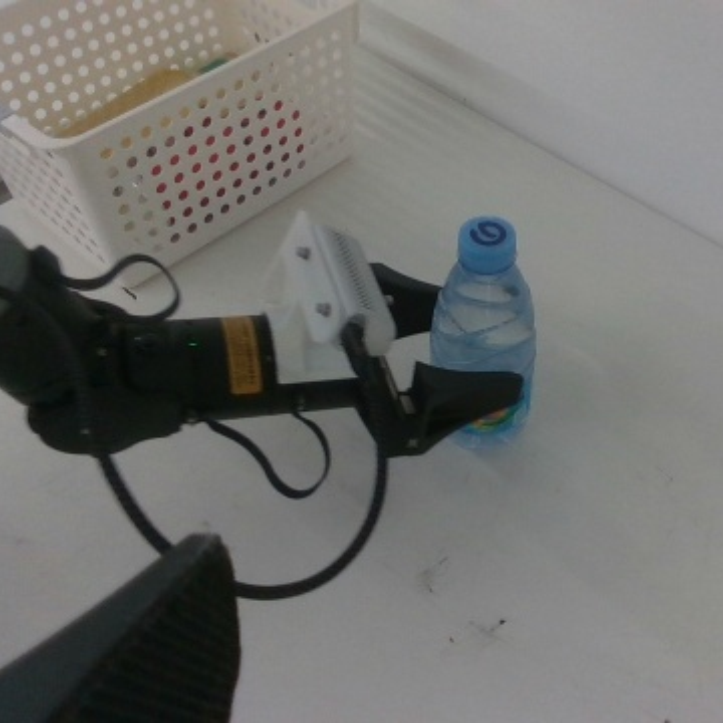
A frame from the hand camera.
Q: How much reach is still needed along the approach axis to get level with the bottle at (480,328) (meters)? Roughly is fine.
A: approximately 0.37 m
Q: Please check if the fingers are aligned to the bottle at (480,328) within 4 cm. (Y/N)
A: N
